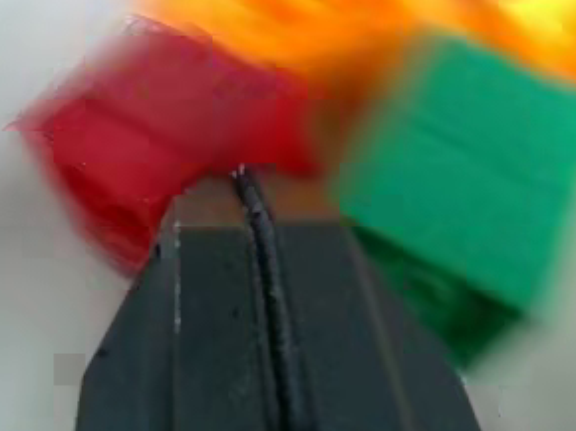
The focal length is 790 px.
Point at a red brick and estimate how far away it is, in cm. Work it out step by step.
Location: (153, 132)
Endpoints: (68, 204), (264, 67)
Span in pixels = √((264 − 68)² + (204 − 67)²) = 239 px
Real span ≈ 3.3 cm
Depth = focal length × real span ÷ span in pixels = 790 × 3.3 ÷ 239 = 10.9 cm
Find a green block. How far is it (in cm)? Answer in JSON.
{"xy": [471, 181], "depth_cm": 10.3}
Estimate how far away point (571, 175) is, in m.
0.104
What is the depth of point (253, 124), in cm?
10.0
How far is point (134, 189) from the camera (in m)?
0.097
